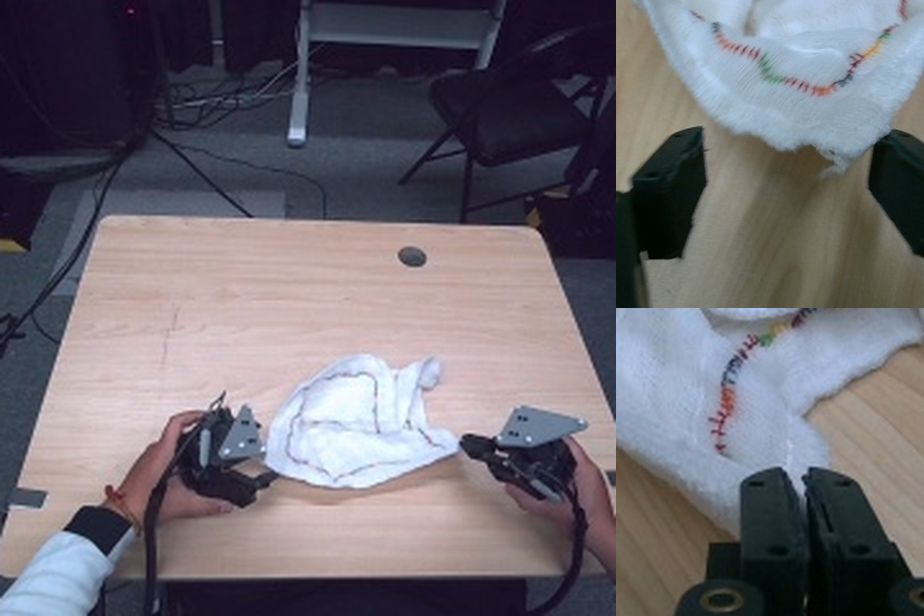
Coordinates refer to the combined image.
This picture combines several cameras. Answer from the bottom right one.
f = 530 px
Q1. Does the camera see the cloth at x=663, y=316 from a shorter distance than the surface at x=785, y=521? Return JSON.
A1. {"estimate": false}

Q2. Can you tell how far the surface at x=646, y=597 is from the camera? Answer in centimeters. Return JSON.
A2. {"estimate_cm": 13}

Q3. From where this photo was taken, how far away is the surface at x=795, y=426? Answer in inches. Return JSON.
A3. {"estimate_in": 6}

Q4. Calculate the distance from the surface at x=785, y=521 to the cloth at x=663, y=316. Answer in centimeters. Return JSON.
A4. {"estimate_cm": 11}

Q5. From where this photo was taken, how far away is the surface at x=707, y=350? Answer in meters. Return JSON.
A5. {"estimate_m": 0.16}

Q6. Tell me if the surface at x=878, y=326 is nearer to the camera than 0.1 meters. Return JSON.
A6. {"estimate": false}

